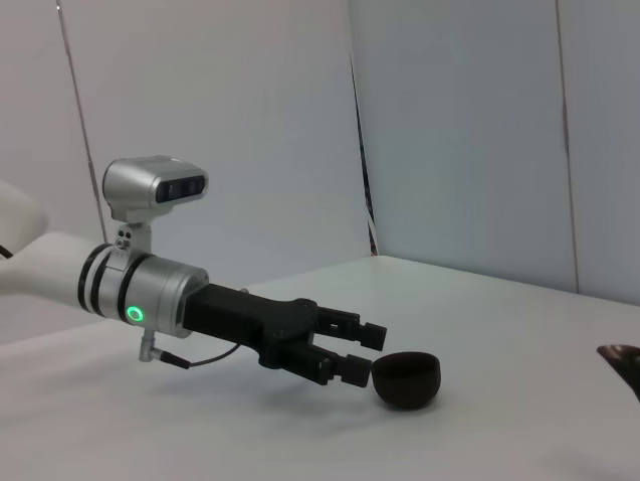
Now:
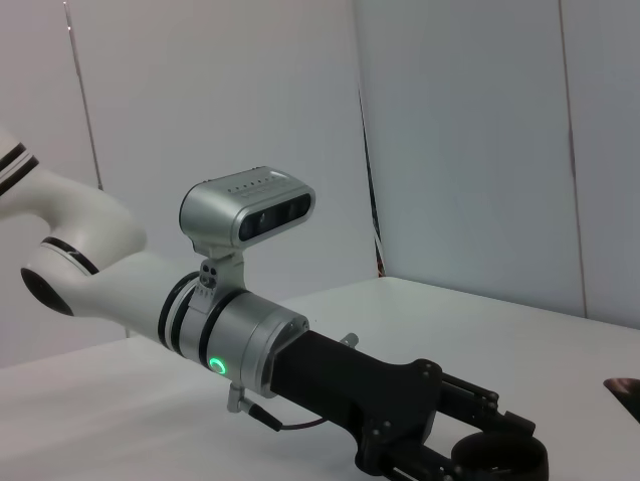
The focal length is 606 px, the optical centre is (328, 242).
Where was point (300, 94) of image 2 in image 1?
[292, 72]
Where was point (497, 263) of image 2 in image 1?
[490, 240]
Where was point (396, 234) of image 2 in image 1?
[388, 214]
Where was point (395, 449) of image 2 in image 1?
moved
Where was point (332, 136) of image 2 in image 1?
[324, 115]
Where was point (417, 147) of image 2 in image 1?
[410, 125]
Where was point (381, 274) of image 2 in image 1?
[373, 253]
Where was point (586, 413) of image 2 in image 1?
[578, 384]
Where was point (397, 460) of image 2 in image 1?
moved
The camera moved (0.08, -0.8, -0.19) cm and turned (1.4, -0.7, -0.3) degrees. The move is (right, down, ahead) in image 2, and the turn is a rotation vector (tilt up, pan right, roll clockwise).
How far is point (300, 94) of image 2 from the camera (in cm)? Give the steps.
In image 1: (292, 72)
Lens distortion: small
Corrected for the turn = (292, 72) rotated by (-1.4, 0.7, 0.3) degrees = (300, 88)
Disparity in y = 88 - 94 = -6 px, too small to triangulate
Estimated depth: about 88.7 cm
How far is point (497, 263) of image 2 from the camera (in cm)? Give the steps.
In image 1: (490, 240)
Lens distortion: small
Corrected for the turn = (490, 240) rotated by (-1.4, 0.7, 0.3) degrees = (498, 256)
Disparity in y = 256 - 263 = -7 px, too small to triangulate
Estimated depth: about 76.0 cm
